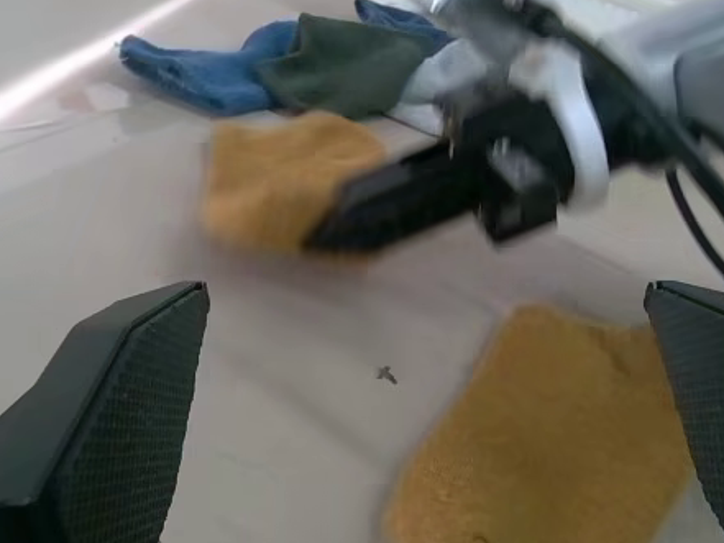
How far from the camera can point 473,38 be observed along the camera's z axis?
24.9 cm

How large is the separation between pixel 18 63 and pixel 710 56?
0.360m

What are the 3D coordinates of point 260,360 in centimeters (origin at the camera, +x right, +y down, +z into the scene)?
(-3.6, 3.1, 22.9)

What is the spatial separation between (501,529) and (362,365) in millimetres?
76

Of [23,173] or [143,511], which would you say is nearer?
[143,511]

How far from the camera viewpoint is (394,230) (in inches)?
9.92

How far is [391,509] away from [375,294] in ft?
0.332

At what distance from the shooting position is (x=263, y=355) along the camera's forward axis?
0.231 metres

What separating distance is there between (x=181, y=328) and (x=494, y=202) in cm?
16.7

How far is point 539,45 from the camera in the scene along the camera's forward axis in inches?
9.01

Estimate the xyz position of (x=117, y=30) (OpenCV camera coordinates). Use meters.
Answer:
(-0.169, -0.167, 0.441)

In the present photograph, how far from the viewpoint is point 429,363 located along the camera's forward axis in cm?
24.6

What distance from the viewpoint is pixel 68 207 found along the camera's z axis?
27.6 centimetres

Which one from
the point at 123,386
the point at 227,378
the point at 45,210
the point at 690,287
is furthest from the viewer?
the point at 45,210

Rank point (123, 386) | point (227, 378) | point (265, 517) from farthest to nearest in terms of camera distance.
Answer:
point (227, 378) > point (265, 517) > point (123, 386)

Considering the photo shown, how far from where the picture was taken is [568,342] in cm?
25.9

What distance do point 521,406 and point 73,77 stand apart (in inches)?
12.27

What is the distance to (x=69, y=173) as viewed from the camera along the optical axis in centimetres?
29.7

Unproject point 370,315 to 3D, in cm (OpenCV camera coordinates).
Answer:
(0.3, 1.7, 25.9)

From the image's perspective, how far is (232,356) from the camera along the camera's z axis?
0.746 feet

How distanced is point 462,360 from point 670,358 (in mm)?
155

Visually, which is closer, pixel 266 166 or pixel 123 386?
pixel 123 386

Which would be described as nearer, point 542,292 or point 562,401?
point 562,401
